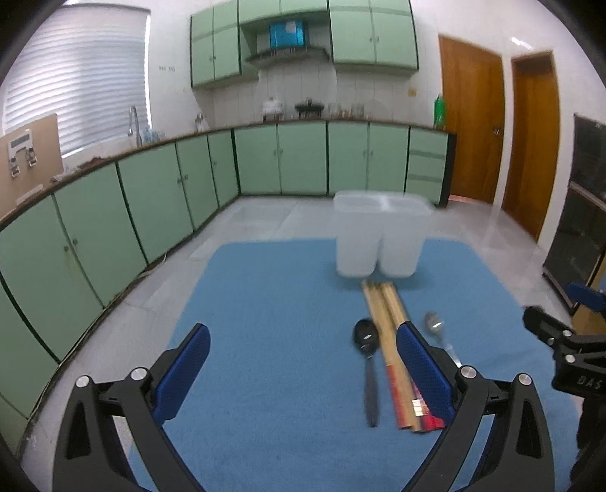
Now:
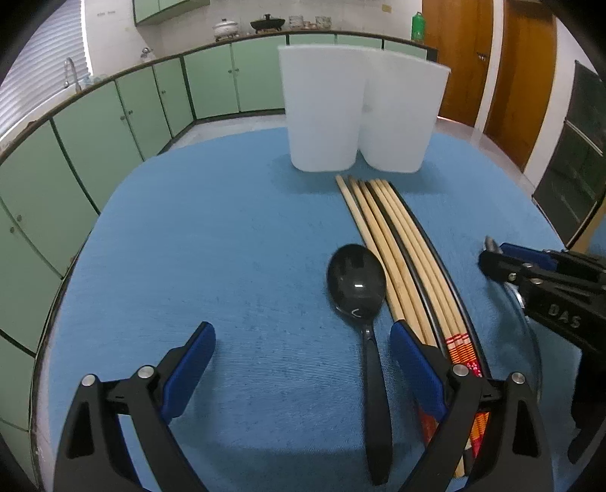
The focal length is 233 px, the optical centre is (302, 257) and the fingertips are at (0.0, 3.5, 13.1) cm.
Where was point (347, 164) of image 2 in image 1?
[369, 271]
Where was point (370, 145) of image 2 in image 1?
[384, 260]
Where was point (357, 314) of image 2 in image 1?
[365, 348]
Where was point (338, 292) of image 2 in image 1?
[356, 339]
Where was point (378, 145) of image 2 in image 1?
[388, 260]
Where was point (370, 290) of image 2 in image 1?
[371, 339]
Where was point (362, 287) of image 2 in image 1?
[369, 336]
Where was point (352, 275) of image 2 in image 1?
[364, 331]
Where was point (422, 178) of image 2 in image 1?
[416, 279]
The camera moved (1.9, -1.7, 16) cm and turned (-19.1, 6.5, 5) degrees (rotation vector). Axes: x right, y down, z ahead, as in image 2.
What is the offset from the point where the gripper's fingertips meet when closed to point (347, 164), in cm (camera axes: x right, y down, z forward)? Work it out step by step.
Match in image 1: (369, 271)
Lens distortion: too large to triangulate
Depth ≈ 22.0 cm
Right of the camera ≈ 4.5 cm
Down from the camera ≈ -9.5 cm
Offset = (right, down, depth) - fingertips = (4.5, -9.5, 22.0) - (0.0, 3.5, 13.1) = (4.5, -13.0, 8.9) cm
Between the fingers? no
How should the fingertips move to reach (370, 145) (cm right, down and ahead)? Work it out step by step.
Match in image 1: (384, 260)
Lens distortion: too large to triangulate
Depth ≈ 20.9 cm
Right of the camera ≈ 6.9 cm
Down from the camera ≈ -11.3 cm
Offset = (right, down, depth) - fingertips = (6.9, -11.3, 20.9) - (0.0, 3.5, 13.1) = (6.9, -14.8, 7.8) cm
Between the fingers? no
